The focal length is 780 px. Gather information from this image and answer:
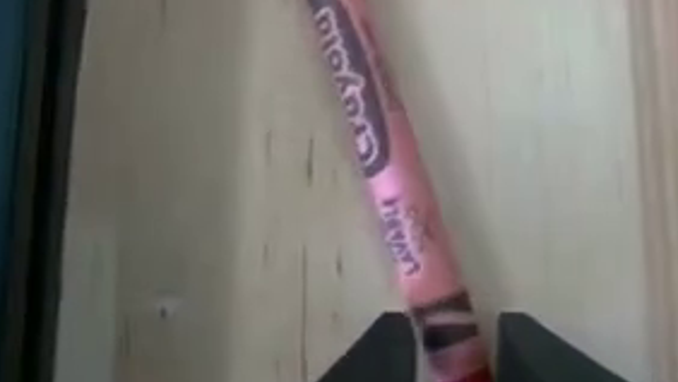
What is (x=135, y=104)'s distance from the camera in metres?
0.11

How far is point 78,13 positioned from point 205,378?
5.5 centimetres

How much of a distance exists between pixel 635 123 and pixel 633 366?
0.114 ft

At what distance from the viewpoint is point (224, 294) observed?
11.1 cm

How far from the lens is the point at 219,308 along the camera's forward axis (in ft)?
0.36

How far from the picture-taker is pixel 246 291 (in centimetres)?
11.1

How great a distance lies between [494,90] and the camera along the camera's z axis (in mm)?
111

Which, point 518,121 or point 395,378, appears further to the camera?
point 518,121

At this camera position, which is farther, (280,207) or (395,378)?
(280,207)

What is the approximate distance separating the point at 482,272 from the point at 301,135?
0.03 meters

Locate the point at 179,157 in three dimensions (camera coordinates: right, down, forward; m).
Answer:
(-0.023, -0.005, 0.114)

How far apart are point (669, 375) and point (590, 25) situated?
52mm

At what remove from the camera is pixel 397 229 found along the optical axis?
0.10 m

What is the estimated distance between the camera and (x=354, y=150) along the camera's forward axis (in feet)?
0.37

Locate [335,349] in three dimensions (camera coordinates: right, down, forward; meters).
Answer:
(0.000, 0.023, 0.110)

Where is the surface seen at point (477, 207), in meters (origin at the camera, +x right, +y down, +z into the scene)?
(0.020, 0.002, 0.109)

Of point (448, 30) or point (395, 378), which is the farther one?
point (448, 30)

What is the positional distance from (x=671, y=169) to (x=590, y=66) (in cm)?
1.9

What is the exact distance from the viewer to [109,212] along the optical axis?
0.11 m

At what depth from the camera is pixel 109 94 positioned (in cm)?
11.5
